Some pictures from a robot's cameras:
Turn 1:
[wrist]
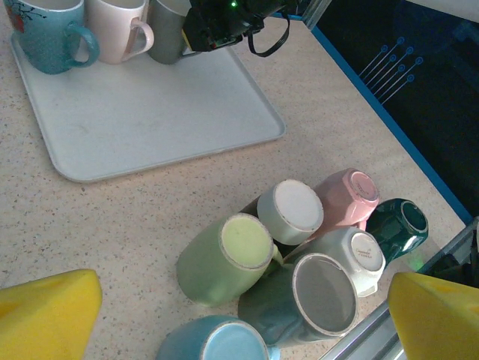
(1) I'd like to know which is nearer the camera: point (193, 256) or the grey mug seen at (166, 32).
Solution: Point (193, 256)
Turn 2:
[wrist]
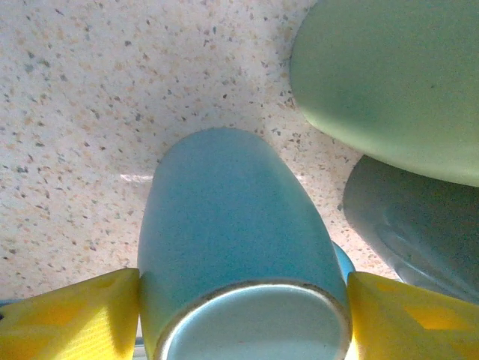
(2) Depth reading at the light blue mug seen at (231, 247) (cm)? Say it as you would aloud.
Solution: Eight centimetres
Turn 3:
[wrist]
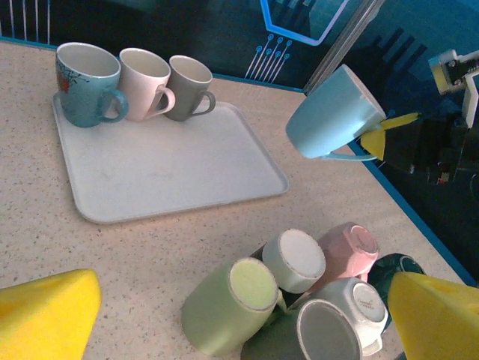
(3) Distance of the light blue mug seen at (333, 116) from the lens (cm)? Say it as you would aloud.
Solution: Thirty-four centimetres
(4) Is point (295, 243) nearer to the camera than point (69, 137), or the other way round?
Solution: Point (295, 243)
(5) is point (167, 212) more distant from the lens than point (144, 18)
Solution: No
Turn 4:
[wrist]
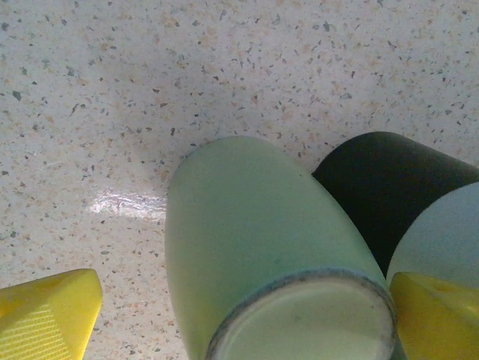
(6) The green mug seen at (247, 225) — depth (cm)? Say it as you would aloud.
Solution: Nine centimetres
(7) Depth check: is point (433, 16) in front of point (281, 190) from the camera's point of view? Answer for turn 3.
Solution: No
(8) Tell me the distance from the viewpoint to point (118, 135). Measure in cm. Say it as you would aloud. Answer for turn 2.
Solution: Fifteen centimetres
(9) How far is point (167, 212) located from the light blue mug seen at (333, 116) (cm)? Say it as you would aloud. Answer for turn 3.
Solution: Twenty-six centimetres
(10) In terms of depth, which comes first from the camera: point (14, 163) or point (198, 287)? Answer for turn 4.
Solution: Point (198, 287)
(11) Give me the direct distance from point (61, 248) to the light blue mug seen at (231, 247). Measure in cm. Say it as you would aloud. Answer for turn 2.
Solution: Fourteen centimetres
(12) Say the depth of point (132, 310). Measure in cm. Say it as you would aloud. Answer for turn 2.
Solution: Nine centimetres
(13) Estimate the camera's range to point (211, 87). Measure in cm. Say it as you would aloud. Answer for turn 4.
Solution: Fifteen centimetres
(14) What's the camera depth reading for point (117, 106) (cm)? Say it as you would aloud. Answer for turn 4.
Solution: Fourteen centimetres
